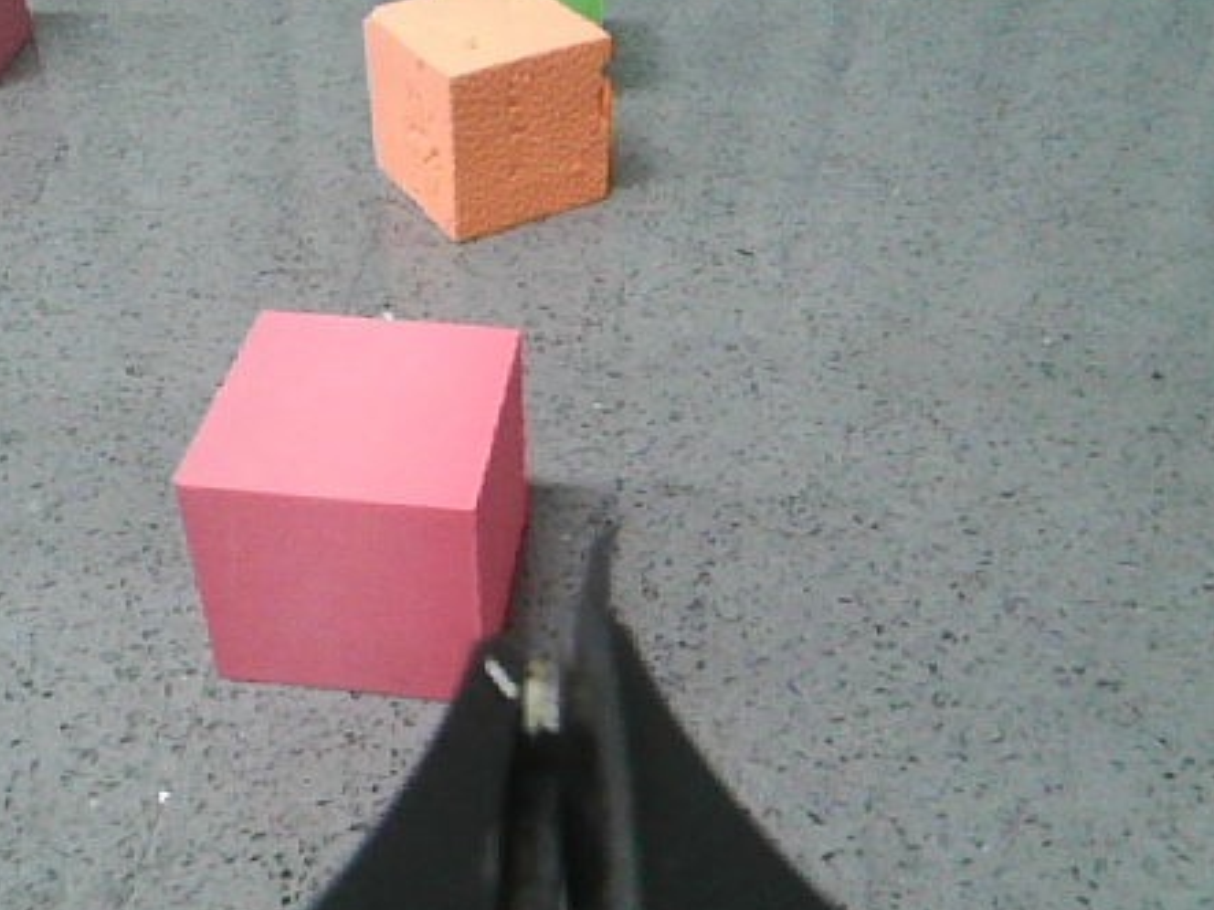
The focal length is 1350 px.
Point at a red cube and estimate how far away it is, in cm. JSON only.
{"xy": [352, 486], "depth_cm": 26.6}
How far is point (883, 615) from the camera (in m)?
0.315
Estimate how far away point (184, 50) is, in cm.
56.9
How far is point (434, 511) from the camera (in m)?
0.262
